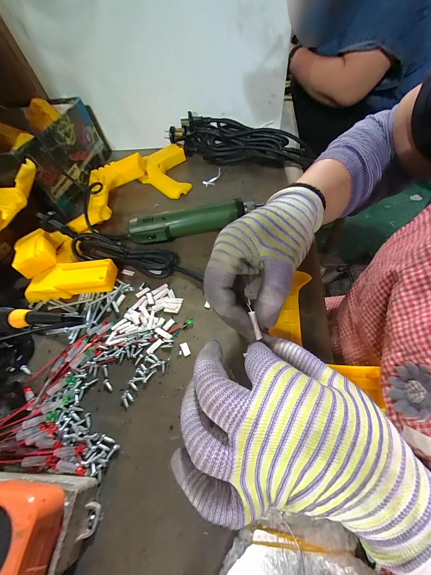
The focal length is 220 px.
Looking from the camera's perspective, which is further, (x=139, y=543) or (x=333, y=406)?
(x=139, y=543)

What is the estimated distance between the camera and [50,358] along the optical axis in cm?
27.7

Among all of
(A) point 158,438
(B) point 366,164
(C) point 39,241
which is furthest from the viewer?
(C) point 39,241

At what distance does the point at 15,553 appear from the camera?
13.6 cm

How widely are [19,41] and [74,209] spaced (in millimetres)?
289

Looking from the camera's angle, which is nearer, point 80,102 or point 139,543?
point 139,543

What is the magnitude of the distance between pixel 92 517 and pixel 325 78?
1004 mm

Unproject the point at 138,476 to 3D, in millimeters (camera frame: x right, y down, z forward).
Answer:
(-70, 170, 202)

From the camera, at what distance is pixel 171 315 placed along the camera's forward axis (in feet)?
0.962

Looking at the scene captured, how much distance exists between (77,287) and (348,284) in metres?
1.168

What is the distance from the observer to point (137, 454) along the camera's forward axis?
0.211 metres

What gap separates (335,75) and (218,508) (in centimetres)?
96.5

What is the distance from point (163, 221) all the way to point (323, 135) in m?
0.715

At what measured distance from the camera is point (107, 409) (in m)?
0.239

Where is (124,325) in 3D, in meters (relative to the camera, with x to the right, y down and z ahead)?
(-0.118, 0.050, 0.291)

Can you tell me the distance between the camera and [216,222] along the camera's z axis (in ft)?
1.192

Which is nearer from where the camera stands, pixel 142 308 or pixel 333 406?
pixel 333 406

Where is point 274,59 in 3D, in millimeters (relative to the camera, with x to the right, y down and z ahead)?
(110, -423, 416)

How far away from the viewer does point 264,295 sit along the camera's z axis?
6.96 inches

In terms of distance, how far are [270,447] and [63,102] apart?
26.97 inches

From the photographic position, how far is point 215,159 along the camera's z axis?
1.579 feet

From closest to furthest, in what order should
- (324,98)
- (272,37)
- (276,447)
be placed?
(276,447), (272,37), (324,98)

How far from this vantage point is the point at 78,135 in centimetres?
45.1
